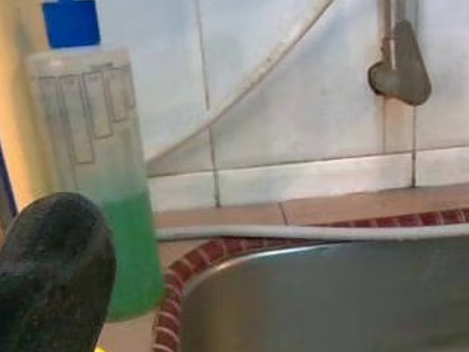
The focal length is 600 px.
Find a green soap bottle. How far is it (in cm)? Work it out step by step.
Position in the image: (82, 79)
Endpoints: (50, 156), (141, 142)
Size in the image = sqrt((141 - 50)**2 + (156 - 142)**2) = 92 px
Physical size ~ 5.4 cm
Distance from the camera = focal length * physical size / size in the image = 600 * 5.4 / 92 = 35.2 cm
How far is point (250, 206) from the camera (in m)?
0.564
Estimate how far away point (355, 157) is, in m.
0.565
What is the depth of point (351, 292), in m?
0.511
